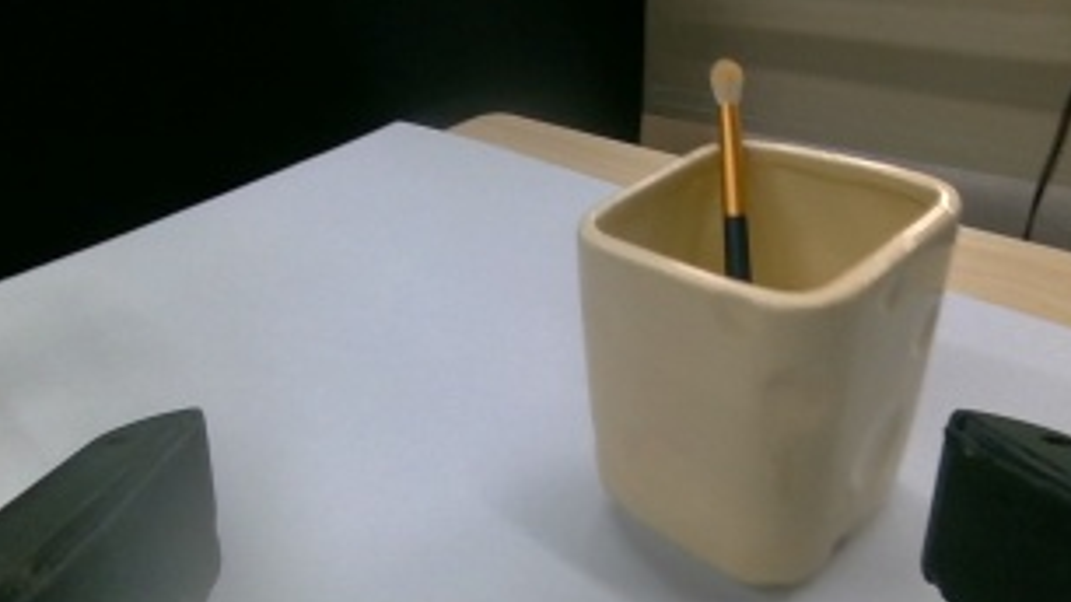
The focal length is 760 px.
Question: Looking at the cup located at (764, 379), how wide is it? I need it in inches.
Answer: Probably around 4.5 inches.

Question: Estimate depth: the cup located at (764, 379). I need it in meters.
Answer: Approximately 0.185 meters.

